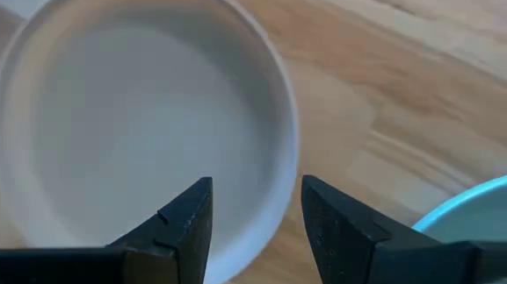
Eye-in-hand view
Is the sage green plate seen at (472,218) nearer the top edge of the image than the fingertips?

no

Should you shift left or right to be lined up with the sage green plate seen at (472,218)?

right

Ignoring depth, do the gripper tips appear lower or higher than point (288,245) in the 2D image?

higher

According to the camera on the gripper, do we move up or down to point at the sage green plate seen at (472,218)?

down

